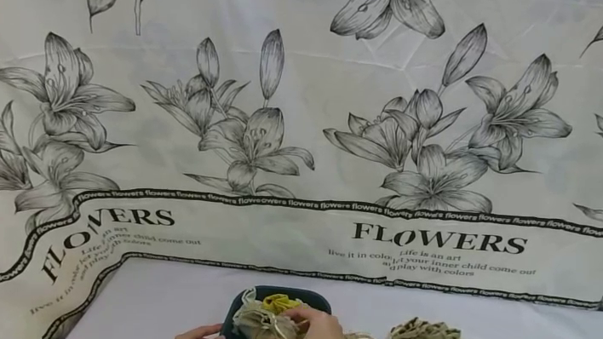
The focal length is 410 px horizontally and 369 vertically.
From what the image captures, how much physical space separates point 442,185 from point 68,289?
630 millimetres

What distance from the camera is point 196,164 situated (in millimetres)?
656

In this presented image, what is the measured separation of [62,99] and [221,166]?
235 mm

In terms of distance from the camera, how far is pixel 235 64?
56.2cm

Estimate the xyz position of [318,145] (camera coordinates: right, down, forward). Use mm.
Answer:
(26, -39, 624)

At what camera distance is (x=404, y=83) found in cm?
53.9

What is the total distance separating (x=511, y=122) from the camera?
1.827 feet

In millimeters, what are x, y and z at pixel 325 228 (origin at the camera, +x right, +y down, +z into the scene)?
(43, 115, 713)

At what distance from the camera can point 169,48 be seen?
1.812 feet

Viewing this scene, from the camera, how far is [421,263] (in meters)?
0.738

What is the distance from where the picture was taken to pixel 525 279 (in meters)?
0.723

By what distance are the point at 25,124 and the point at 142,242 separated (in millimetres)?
320

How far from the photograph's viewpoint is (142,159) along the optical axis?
663mm

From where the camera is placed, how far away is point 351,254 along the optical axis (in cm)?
74.3

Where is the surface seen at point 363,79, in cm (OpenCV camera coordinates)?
(8.1, -12.9, 54.0)
